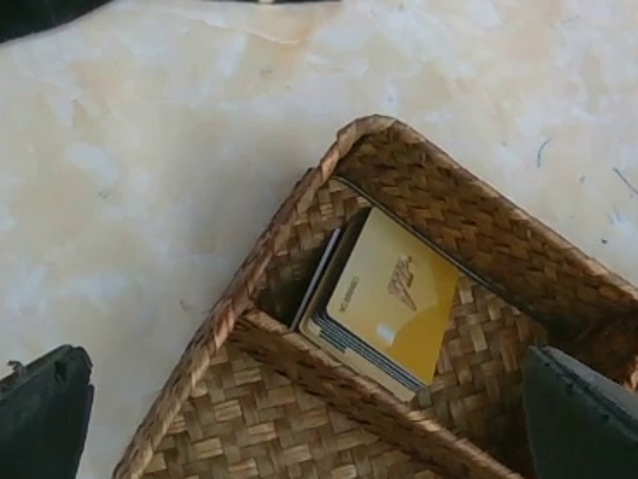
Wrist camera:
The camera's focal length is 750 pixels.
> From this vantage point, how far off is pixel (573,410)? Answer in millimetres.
121 millimetres.
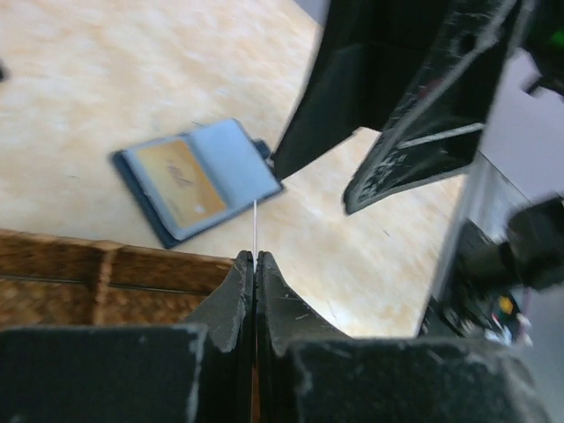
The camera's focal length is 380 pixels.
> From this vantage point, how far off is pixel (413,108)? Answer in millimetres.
161 millimetres.
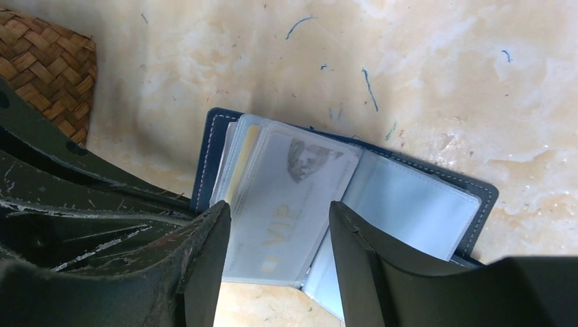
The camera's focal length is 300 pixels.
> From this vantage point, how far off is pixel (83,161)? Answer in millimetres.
137 millimetres.
